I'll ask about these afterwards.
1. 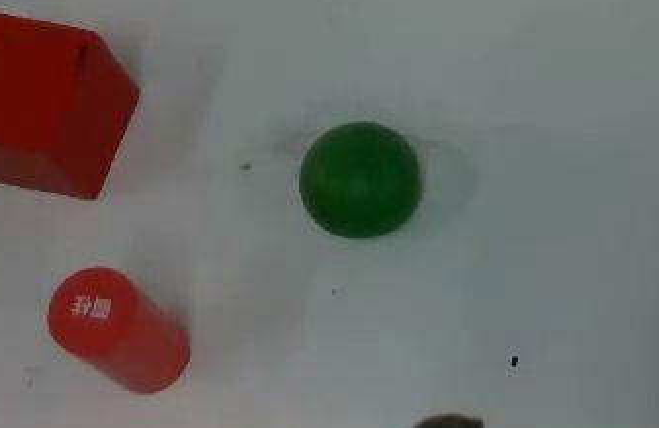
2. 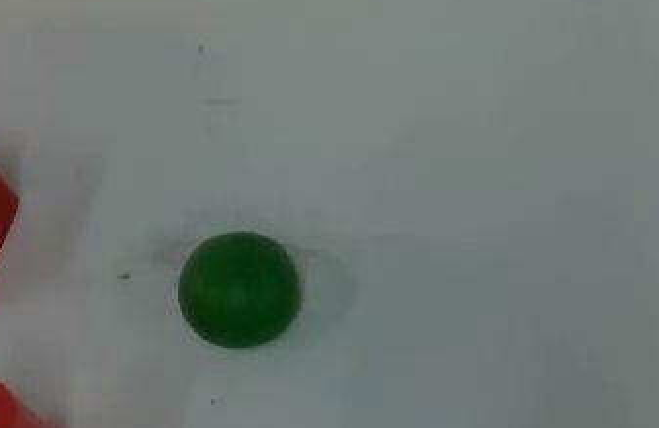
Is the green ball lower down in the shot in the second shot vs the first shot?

yes

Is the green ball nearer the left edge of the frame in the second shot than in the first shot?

yes

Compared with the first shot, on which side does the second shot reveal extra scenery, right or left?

right

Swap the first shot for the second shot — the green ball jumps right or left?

left

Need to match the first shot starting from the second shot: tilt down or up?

down

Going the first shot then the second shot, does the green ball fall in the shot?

yes

